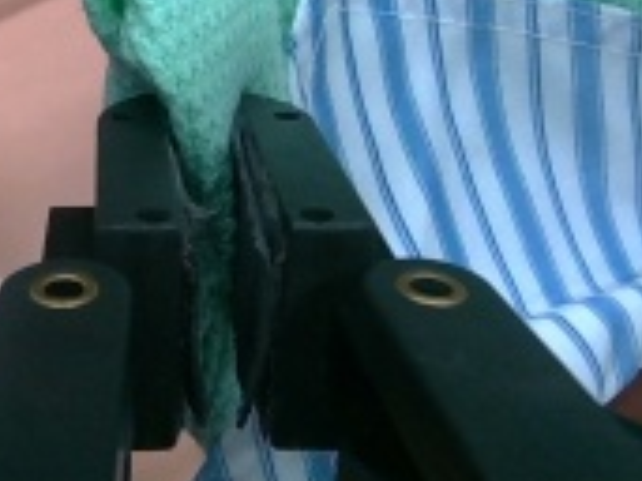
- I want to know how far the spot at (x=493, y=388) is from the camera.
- 6.7 centimeters
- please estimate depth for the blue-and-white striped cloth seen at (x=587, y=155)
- 13.2 centimeters
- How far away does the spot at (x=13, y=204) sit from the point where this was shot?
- 27.6 centimeters
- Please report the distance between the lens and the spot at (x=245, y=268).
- 9.4 centimeters
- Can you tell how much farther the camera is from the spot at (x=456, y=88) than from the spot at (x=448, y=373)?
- 5.6 centimeters
